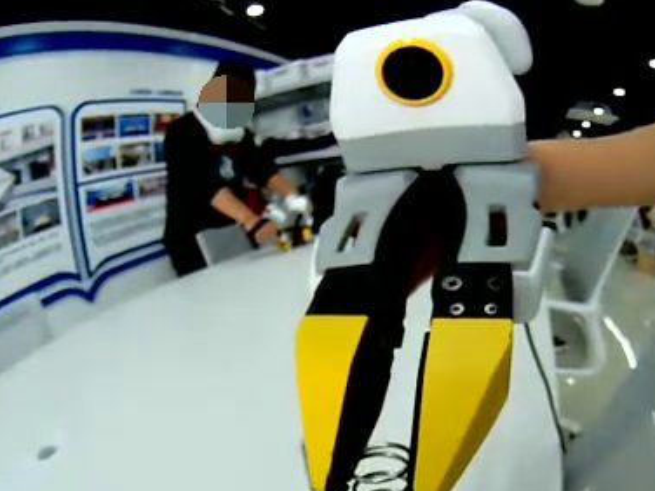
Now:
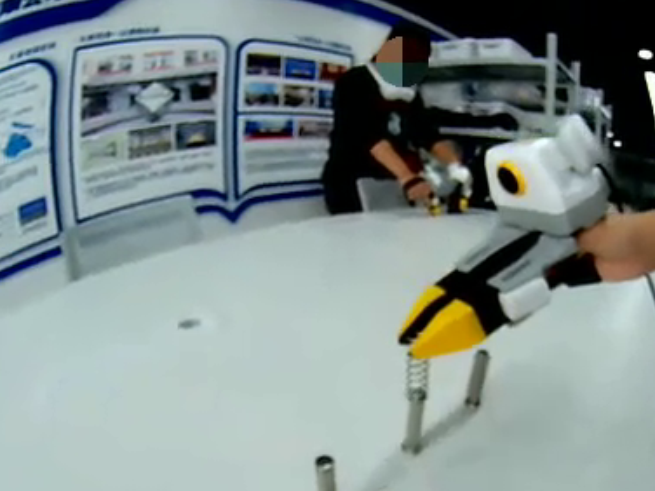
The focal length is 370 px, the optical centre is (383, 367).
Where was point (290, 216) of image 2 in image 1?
[142, 284]
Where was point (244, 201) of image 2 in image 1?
[97, 277]
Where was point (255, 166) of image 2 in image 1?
[102, 238]
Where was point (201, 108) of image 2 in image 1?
[42, 187]
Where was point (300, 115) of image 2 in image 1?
[138, 175]
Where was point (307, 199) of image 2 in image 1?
[155, 262]
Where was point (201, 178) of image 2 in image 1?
[52, 262]
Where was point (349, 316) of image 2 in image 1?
[188, 408]
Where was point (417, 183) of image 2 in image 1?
[263, 224]
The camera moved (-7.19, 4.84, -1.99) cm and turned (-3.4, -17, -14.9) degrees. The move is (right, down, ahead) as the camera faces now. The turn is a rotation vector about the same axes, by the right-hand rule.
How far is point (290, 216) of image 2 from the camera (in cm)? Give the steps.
Same point in image 1: (142, 284)
Lens distortion: too large to triangulate
Depth by eye ~ 239.7 cm
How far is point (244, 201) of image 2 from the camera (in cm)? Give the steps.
Same point in image 1: (97, 277)
Lens distortion: too large to triangulate
Depth by eye ~ 209.0 cm
